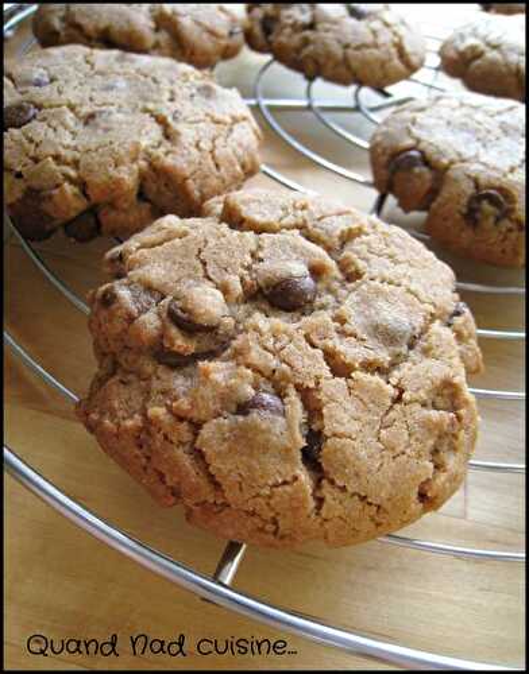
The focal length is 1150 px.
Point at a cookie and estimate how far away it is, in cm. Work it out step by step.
Pixel: (284, 370)
Edges: (92, 310), (475, 432)
Apparent size = sqrt((475 - 92)^2 + (432 - 310)^2) = 402 px
Actual size ≈ 7.6 cm
Distance from the camera = focal length * actual size / apparent size = 1150 * 7.6 / 402 = 21.7 cm
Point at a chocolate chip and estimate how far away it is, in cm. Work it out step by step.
Pixel: (189, 357)
Edges: (155, 359), (227, 347)
Apparent size = sqrt((227 - 155)^2 + (359 - 347)^2) = 73 px
Actual size ≈ 1.4 cm
Distance from the camera = focal length * actual size / apparent size = 1150 * 1.4 / 73 = 22.1 cm
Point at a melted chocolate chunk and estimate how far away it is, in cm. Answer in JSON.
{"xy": [185, 320], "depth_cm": 21.8}
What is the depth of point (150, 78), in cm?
28.4
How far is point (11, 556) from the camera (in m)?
0.230
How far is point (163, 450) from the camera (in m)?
0.211
